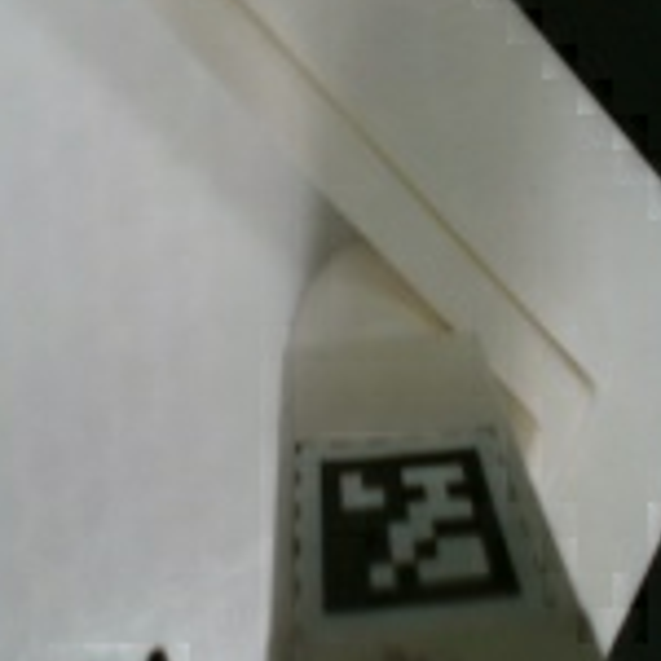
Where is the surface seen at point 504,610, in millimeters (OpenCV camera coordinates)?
(16, 14, 61)

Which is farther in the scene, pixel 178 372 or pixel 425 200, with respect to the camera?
pixel 178 372

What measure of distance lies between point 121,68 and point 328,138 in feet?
0.144

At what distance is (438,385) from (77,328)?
0.071m

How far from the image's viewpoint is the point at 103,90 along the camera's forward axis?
0.126 meters

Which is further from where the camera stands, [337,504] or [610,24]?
[610,24]

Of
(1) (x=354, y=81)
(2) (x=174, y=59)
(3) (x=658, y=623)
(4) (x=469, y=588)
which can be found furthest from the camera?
(3) (x=658, y=623)

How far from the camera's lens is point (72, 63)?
12.5 cm

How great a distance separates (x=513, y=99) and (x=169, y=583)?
0.088m

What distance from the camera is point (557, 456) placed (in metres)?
0.114

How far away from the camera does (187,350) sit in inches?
5.34

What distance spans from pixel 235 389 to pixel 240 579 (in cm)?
2.4

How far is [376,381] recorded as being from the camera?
0.340ft

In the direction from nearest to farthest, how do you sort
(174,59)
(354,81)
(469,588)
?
(469,588) < (354,81) < (174,59)

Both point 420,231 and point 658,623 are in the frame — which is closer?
point 420,231

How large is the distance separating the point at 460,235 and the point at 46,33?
7.4 centimetres

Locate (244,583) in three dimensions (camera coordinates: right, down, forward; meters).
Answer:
(-0.018, 0.030, 0.146)

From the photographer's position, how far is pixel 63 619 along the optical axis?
0.145m

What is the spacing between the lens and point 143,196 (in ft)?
0.426

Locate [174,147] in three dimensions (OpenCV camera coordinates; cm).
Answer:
(-2.8, -1.9, 12.8)

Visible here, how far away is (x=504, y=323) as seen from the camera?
4.31 inches

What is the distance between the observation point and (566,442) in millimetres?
114
